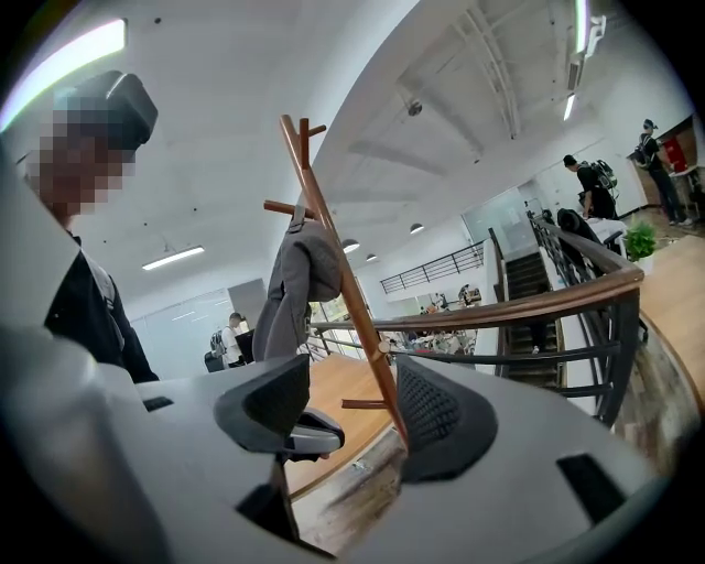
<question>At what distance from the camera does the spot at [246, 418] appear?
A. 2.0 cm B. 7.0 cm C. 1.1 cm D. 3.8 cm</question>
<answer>D</answer>
